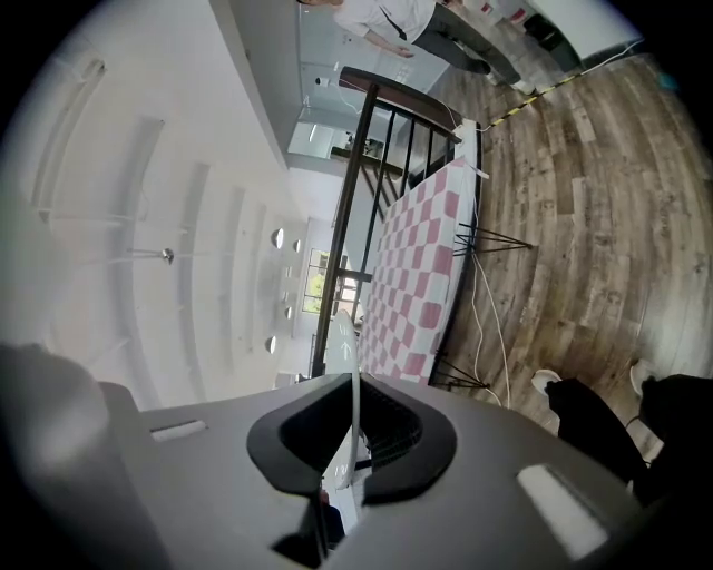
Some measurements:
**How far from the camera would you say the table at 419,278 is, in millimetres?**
approx. 545mm

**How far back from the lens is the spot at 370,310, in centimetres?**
approx. 99.2cm

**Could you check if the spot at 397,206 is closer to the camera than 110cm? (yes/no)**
yes

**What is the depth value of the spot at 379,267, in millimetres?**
approx. 966mm

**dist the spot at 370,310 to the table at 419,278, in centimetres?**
approx. 49.4cm

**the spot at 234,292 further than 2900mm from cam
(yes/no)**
yes

